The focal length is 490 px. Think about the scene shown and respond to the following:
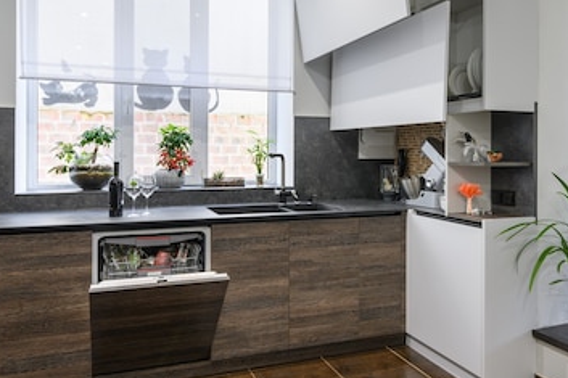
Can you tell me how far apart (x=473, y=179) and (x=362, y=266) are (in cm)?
83

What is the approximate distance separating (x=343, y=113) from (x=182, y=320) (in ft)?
6.09

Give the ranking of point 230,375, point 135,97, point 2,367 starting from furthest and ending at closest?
point 135,97 > point 230,375 > point 2,367

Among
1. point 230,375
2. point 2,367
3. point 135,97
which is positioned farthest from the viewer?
point 135,97

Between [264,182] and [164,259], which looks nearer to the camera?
[164,259]

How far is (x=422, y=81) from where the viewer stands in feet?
8.98

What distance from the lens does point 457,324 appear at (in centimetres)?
267

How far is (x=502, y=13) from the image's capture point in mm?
2484

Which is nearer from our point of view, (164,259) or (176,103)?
(164,259)

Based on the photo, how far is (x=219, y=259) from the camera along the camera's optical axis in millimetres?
2679

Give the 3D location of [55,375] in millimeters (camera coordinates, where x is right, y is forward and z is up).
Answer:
(-1124, 2433, -913)

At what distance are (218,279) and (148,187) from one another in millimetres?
840

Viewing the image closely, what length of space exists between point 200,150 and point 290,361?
5.07 ft

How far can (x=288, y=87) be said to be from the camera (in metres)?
3.59

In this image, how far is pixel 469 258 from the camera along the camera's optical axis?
2568mm

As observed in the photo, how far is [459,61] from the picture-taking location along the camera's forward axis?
2959 millimetres

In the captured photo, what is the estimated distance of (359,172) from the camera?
3.78 m

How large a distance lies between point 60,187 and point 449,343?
257 cm

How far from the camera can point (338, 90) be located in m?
3.60

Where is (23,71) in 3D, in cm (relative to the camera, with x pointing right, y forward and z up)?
(-161, 296, 73)

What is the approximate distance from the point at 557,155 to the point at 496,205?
0.45 metres

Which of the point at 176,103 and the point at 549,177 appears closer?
the point at 549,177

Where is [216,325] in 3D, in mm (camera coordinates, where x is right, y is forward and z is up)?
(-363, 2643, -727)
